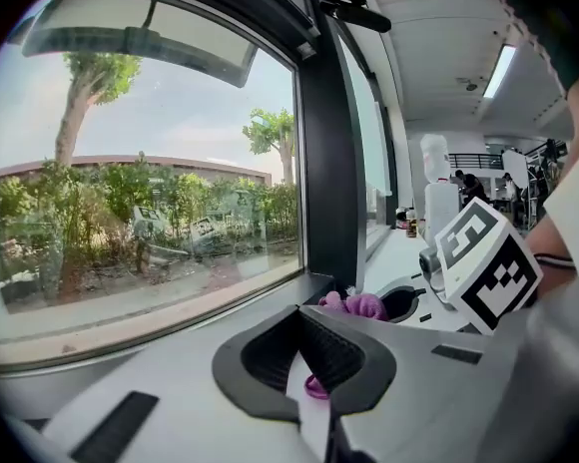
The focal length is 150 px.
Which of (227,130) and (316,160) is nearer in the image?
(227,130)

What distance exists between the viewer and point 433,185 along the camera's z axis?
101.0cm

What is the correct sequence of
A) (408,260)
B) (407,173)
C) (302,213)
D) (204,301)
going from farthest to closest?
1. (407,173)
2. (408,260)
3. (302,213)
4. (204,301)

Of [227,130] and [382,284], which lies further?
[382,284]

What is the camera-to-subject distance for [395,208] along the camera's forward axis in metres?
1.480

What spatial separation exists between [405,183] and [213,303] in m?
2.781

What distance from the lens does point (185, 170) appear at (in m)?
0.179

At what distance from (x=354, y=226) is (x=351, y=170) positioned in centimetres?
10.9

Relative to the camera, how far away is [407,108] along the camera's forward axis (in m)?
2.005

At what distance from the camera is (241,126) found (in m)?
0.234

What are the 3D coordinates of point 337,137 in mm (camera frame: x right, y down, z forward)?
(98, -194, 271)

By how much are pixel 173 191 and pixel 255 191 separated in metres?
0.134

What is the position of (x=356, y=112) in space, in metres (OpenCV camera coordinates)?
(0.154, -0.279, 0.276)

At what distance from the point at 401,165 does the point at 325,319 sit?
2.850m

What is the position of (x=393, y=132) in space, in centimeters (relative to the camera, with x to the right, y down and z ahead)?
(176.5, -171.0, 196.7)

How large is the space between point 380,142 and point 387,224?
0.921 meters

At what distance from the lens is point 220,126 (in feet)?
0.677

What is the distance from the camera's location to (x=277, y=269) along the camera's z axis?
0.308 m

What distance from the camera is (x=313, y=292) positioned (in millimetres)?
257

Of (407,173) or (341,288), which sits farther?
(407,173)

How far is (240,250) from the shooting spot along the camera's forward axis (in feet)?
0.817

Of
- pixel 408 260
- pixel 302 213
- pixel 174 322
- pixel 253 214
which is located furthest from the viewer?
pixel 408 260

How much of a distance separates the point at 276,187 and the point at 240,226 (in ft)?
0.365
